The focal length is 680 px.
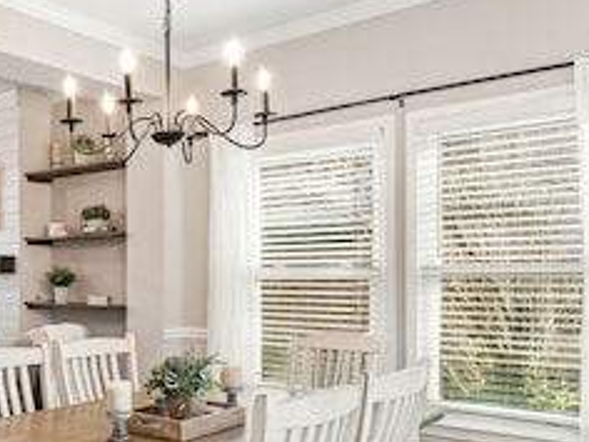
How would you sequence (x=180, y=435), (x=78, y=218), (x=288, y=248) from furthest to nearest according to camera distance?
(x=78, y=218), (x=288, y=248), (x=180, y=435)

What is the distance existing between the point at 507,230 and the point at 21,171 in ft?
11.5

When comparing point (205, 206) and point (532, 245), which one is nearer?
point (532, 245)

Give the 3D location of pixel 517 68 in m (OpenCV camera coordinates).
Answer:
(1.00, -0.72, 3.67)

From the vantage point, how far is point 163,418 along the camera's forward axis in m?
2.20

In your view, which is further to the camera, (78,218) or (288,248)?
(78,218)

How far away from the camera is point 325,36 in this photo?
415 centimetres

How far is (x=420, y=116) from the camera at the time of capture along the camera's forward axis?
386 centimetres

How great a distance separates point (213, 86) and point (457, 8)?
4.96ft

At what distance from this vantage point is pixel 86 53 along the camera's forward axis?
382 cm

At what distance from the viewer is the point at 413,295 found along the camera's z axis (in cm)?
382

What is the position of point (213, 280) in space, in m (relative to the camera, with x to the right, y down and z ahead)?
(-0.54, 0.38, 4.25)

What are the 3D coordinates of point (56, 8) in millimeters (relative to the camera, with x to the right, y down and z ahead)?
(-1315, -1167, 3578)

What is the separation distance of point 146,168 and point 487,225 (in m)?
2.10

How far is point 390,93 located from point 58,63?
5.97 feet

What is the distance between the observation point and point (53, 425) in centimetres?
218

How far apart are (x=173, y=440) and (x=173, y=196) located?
2554mm

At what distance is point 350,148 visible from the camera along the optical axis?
4.06 m

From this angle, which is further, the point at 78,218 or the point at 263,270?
the point at 78,218

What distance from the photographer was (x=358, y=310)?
4.00m

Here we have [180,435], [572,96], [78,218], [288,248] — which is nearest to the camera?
[180,435]

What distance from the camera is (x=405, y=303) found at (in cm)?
386

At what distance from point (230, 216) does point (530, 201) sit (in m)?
1.61
